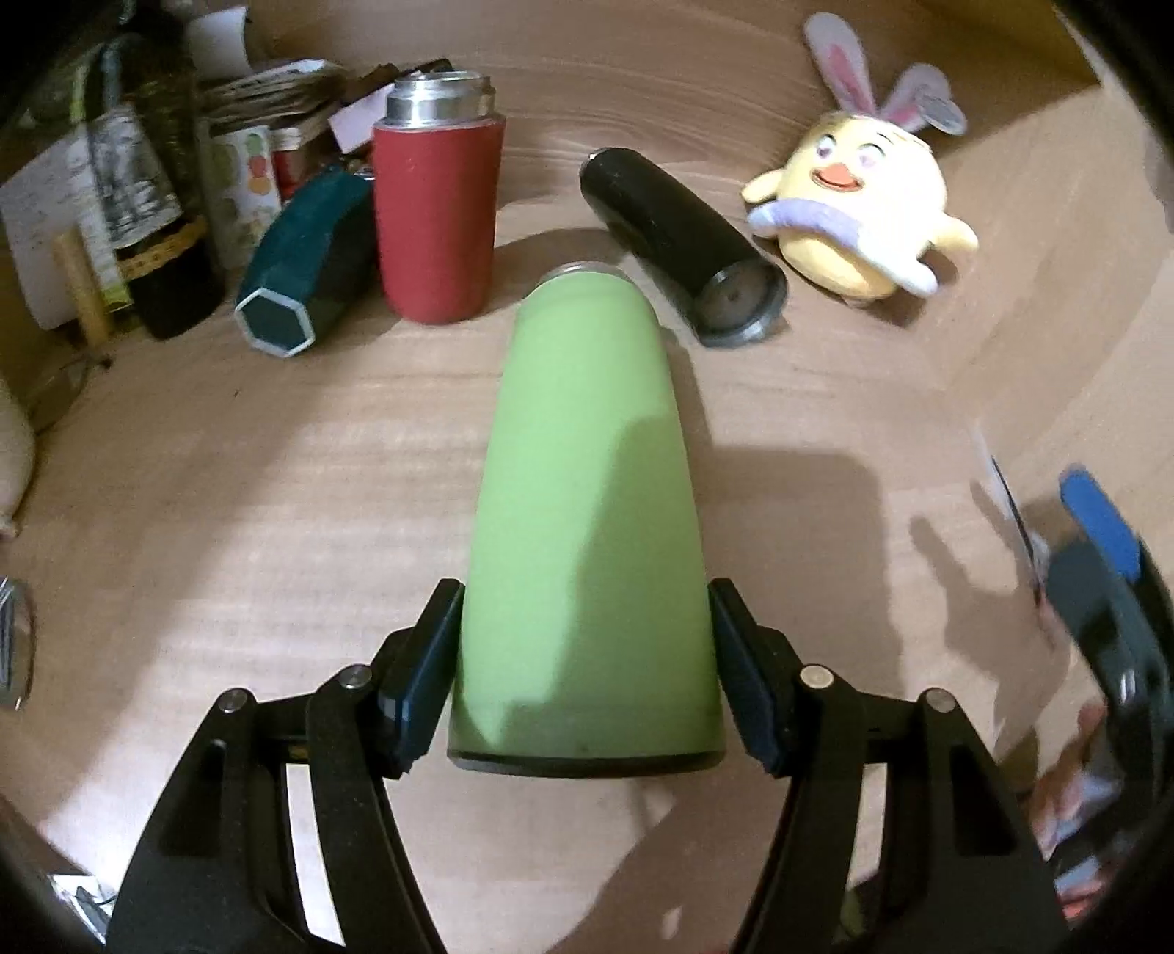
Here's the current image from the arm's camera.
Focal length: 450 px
Would the tall light-green cup lead if the red flask and the tall light-green cup got reeled in toward the camera together? -> Yes.
Cutting a taut straight cable from the camera to each object, which object, the red flask or the tall light-green cup, gets the shorter cable? -> The tall light-green cup.
